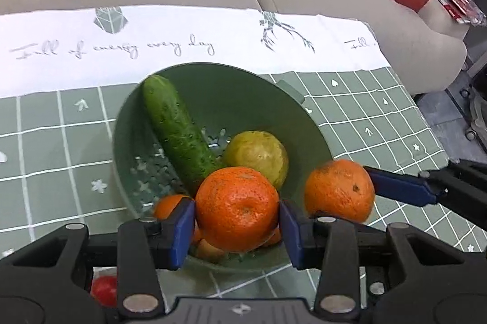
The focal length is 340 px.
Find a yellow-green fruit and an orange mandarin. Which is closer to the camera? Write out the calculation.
Yellow-green fruit: pixel (257, 152), depth ≈ 30.2 cm
Orange mandarin: pixel (236, 208), depth ≈ 14.1 cm
Depths: 14.1 < 30.2
Closer to the camera: orange mandarin
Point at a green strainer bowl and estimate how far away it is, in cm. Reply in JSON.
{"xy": [252, 100], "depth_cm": 34.2}
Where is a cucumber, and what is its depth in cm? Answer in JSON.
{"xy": [180, 136], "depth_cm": 27.0}
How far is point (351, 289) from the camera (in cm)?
6.4
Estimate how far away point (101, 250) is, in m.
0.090
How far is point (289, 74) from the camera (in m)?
0.486
